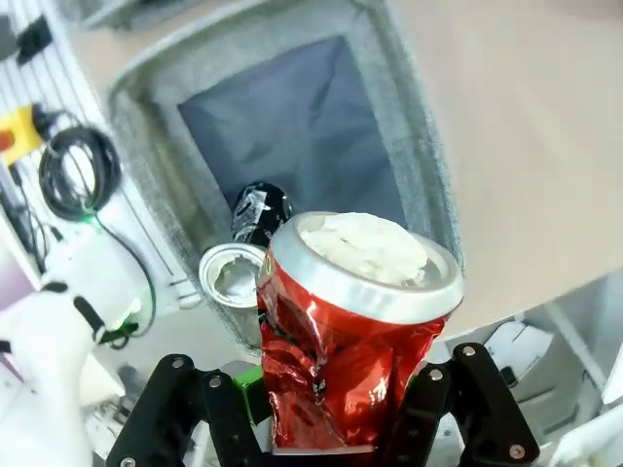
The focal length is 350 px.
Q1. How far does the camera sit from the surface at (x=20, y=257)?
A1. 48.4 centimeters

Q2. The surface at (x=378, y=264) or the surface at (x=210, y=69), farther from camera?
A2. The surface at (x=210, y=69)

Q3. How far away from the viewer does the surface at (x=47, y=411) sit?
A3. 27.5 centimeters

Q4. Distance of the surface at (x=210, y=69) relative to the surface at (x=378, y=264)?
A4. 25.2 centimeters

